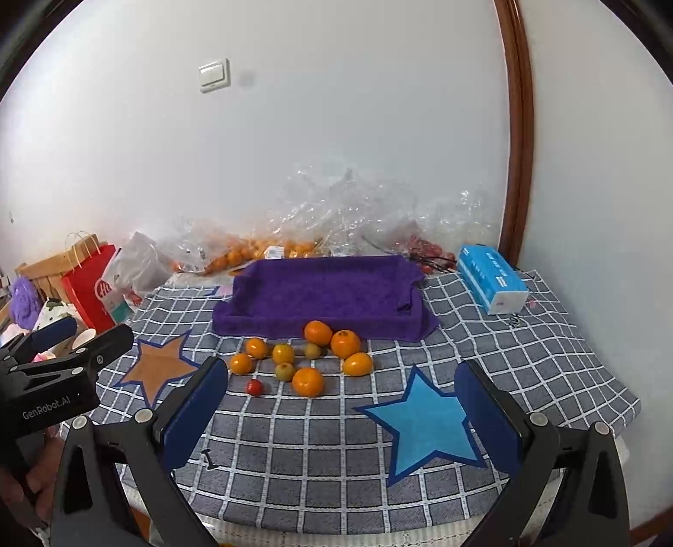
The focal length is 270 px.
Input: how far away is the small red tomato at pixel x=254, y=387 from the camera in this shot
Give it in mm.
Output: About 321 millimetres.
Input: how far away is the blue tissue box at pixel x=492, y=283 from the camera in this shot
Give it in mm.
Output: About 409 millimetres.
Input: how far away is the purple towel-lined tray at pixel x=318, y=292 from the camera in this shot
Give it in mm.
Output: About 528 millimetres.
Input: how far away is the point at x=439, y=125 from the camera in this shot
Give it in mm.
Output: About 564 millimetres.
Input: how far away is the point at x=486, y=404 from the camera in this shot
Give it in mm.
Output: About 77 millimetres.
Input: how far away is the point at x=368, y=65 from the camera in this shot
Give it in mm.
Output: About 501 millimetres.
